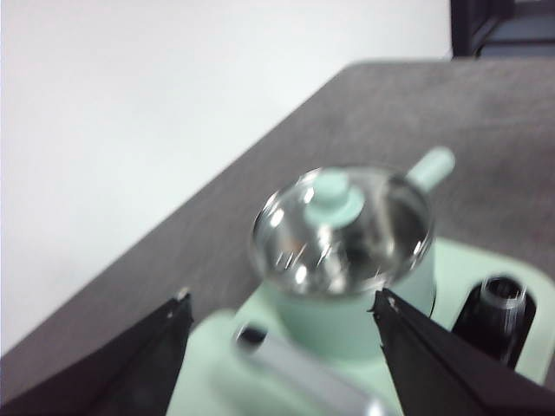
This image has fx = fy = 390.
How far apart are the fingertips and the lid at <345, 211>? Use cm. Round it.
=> 21 cm
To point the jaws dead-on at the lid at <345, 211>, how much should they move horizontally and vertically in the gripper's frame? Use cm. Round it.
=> right by 5 cm / down by 4 cm
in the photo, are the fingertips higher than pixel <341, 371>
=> yes
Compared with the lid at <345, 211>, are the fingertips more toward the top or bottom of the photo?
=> bottom
